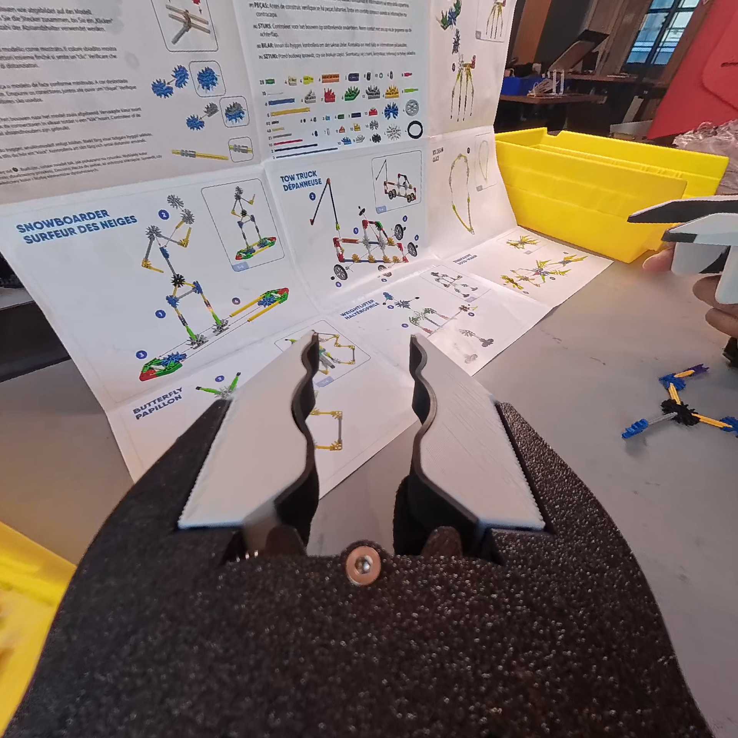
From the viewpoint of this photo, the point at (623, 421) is 23 centimetres away.
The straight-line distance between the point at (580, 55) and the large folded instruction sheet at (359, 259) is 347 centimetres.
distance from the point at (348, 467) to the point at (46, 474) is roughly 18 centimetres
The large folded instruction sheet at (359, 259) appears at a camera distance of 35 centimetres.
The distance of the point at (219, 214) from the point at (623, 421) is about 36 centimetres.
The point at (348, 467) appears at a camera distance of 19 centimetres.
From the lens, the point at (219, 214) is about 26 centimetres away.
